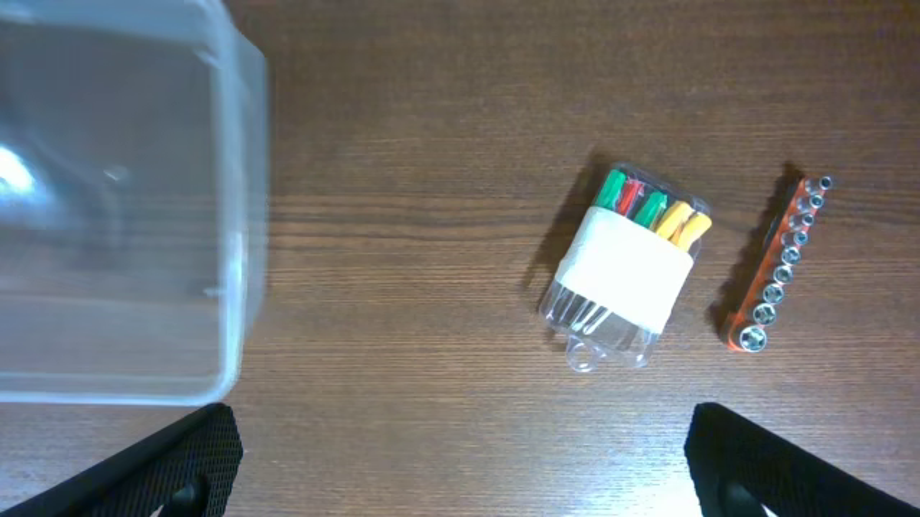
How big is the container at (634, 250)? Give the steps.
Real span ≈ 13.3 cm
Opposite edges: (575, 370), (668, 184)
Span in the image = √((668 - 575)² + (370 - 184)²) = 208 px
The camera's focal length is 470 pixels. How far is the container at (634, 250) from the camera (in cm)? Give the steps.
Depth = focal length × real span / span in the image = 470 × 13.3 / 208 = 30.1 cm
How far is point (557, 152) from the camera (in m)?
0.313
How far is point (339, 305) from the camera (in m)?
0.308
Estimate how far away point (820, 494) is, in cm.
6.1
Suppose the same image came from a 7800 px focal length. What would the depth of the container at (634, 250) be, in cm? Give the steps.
Depth = focal length × real span / span in the image = 7800 × 13.3 / 208 = 498.8 cm
